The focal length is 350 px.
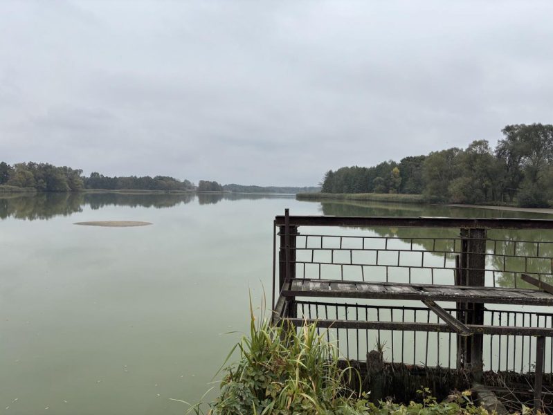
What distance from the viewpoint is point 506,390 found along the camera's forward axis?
3.57 meters

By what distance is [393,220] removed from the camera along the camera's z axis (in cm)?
452

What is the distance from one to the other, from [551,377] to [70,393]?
584 centimetres

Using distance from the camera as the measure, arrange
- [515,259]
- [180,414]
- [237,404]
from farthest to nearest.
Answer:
1. [515,259]
2. [180,414]
3. [237,404]

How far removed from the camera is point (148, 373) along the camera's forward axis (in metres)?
4.93

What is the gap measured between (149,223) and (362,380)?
2455cm

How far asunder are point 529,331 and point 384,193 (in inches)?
2897

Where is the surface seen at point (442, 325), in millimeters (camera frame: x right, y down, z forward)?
(1626, 1155, 3383)

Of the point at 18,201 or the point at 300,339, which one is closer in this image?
the point at 300,339

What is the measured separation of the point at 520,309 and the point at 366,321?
18.2ft

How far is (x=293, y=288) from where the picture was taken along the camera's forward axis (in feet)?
13.5

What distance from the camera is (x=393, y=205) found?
52.2m

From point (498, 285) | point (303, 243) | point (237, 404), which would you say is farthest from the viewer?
point (303, 243)

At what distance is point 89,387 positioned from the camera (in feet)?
15.0

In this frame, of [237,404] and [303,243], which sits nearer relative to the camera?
[237,404]

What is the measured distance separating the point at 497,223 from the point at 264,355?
3652 millimetres

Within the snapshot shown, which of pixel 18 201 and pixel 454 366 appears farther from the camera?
pixel 18 201

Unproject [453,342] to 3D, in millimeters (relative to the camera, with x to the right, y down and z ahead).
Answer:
(2988, 2270, 5828)

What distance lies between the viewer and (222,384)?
2332 mm

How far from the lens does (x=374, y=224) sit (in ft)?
15.1

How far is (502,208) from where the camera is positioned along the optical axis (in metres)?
40.1

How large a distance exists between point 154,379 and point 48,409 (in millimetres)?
1231

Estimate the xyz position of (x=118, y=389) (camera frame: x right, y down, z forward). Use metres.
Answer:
(-2.07, 2.39, 4.53)
